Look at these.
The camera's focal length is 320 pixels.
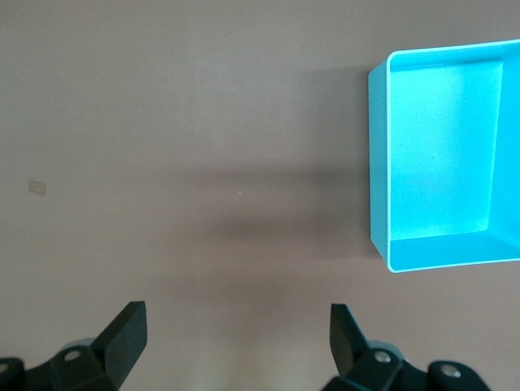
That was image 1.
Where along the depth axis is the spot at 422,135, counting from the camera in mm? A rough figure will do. 534 millimetres
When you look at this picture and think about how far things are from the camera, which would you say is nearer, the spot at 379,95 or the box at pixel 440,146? the spot at 379,95
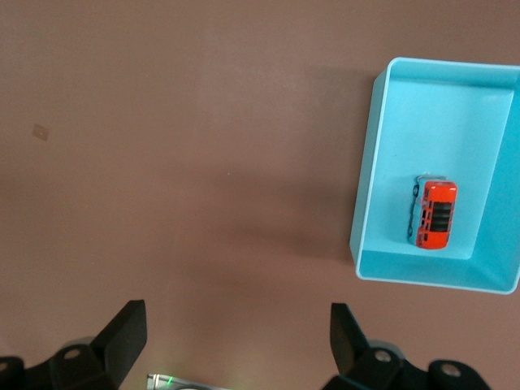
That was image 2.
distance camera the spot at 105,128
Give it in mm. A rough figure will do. 556 millimetres
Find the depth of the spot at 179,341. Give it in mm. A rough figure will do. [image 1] 617 millimetres
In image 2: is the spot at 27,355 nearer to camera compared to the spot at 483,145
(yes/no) no
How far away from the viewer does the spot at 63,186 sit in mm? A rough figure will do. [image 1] 541 millimetres
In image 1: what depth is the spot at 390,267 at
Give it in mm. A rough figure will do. 482 millimetres
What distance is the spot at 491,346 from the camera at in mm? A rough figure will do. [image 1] 636 millimetres
